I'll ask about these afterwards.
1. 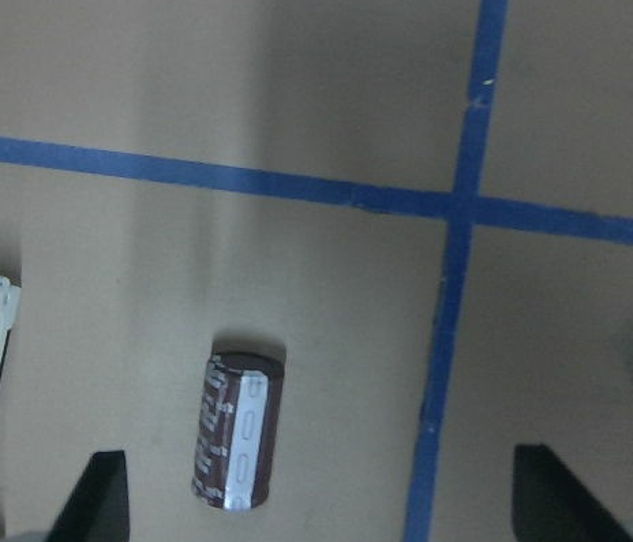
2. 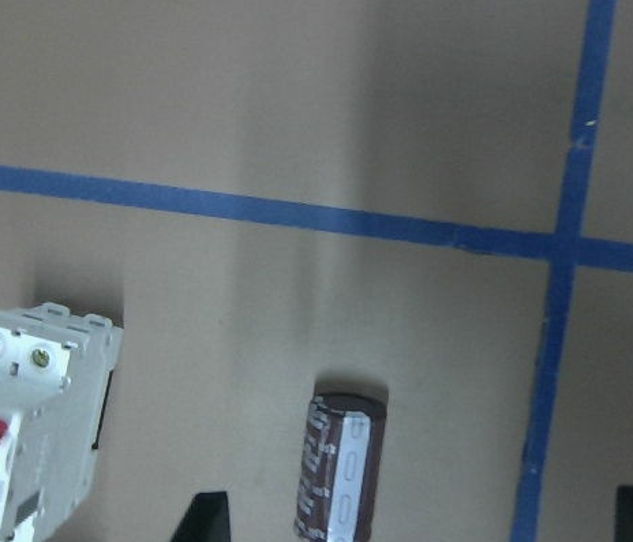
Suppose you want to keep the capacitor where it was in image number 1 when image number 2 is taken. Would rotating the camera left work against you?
Yes

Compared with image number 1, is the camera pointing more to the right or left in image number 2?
Left

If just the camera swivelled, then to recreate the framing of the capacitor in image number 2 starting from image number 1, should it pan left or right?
Left

